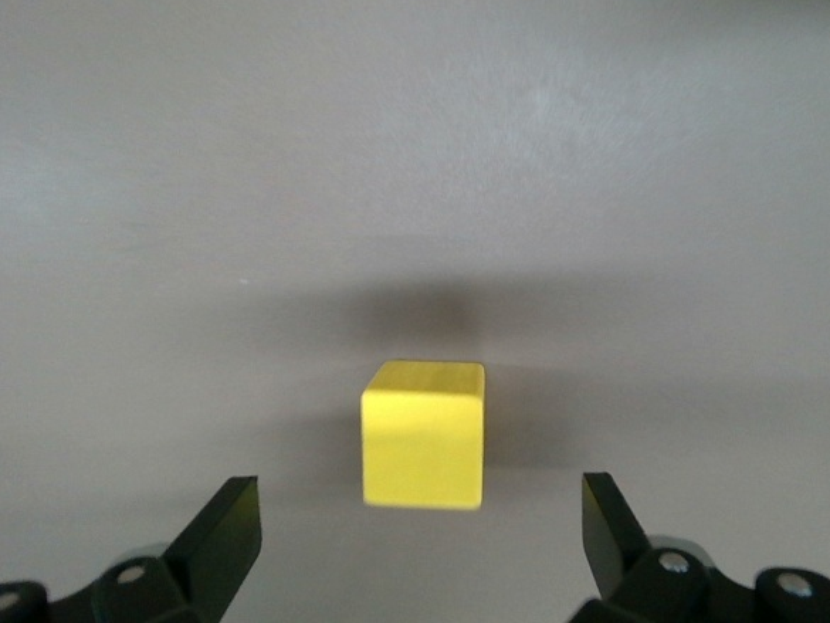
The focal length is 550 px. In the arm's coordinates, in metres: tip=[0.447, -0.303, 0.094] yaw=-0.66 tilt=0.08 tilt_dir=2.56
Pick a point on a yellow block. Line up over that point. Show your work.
Yellow block: pixel (423, 406)
Spot straight below the gripper: (440, 414)
Gap right in the picture ≈ -0.007 m
Gap up in the picture ≈ 0.004 m
Picture right, in the arm's axes = (cos(yaw), sin(yaw)) = (cos(-0.66), sin(-0.66)) = (0.790, -0.613)
Picture up, in the arm's axes = (-sin(yaw), cos(yaw)) = (0.613, 0.790)
Move = gap right · picture right + gap up · picture up = -0.007 · (0.790, -0.613) + 0.004 · (0.613, 0.790) = (-0.003, 0.007) m
New position = tip + move = (0.447, -0.303) + (-0.003, 0.007) = (0.444, -0.296) m
Distance to move = √((-0.003)² + 0.007²) = 0.008 m
Lined up before the move (within 0.02 m)? 0.008 < 0.02, so yes
